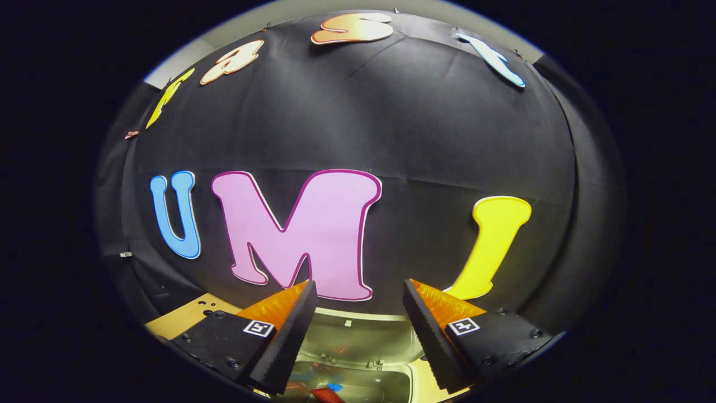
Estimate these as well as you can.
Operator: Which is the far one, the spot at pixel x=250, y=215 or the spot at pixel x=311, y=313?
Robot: spot at pixel x=250, y=215
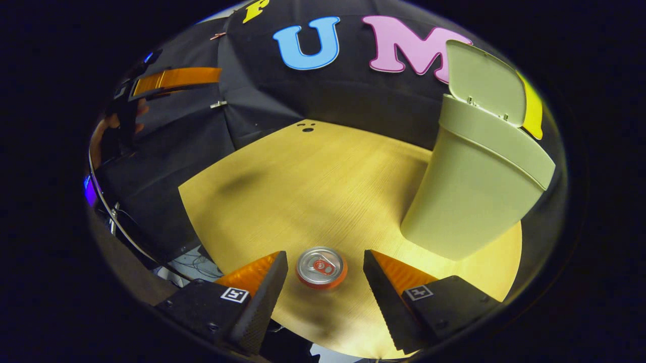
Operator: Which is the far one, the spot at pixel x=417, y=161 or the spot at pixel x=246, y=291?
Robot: spot at pixel x=417, y=161
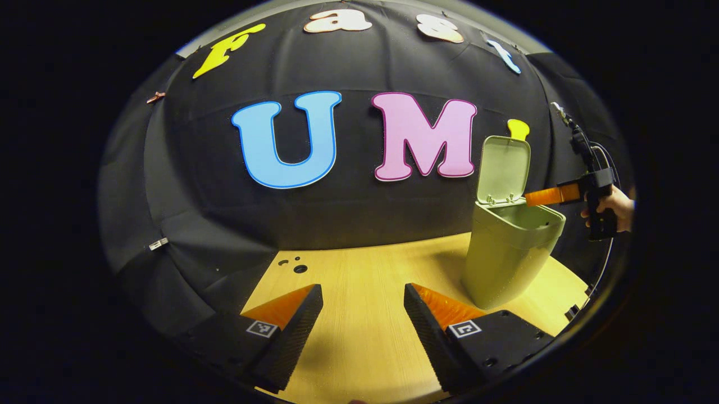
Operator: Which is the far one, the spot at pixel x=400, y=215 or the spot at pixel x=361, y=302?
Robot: spot at pixel x=400, y=215
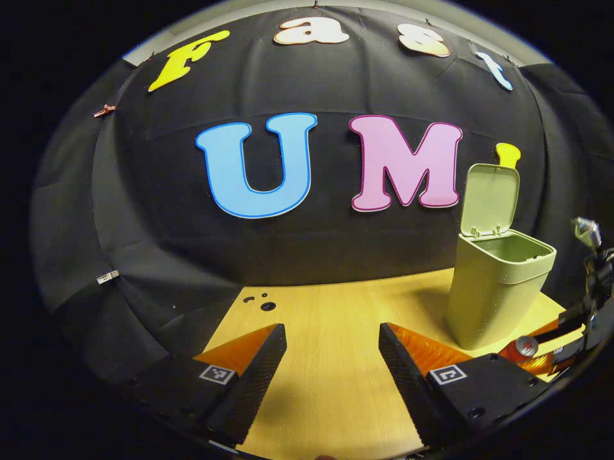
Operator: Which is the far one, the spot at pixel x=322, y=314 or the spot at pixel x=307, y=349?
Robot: spot at pixel x=322, y=314
